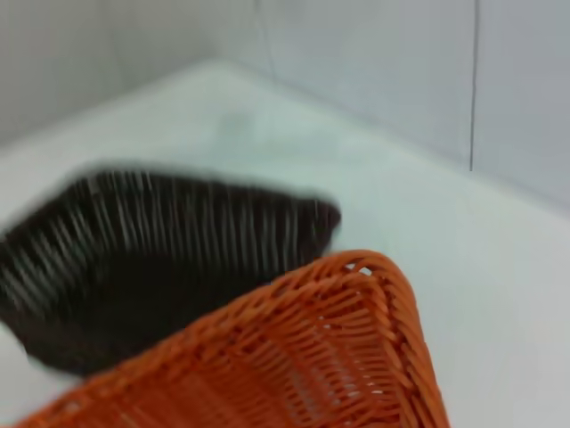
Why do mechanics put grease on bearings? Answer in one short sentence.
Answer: Grease reduces friction and wear so the bearings turn smoothly.
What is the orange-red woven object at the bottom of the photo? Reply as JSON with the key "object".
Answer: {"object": "basket"}
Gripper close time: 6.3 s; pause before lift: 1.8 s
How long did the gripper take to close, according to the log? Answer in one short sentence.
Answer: The gripper took 6.3 s to close.
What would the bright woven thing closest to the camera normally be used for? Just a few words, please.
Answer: holding or carrying small items
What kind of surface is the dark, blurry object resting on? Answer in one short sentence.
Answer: It is resting on a plain, smooth white surface.
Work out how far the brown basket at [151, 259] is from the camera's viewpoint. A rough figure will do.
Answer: 58 cm.
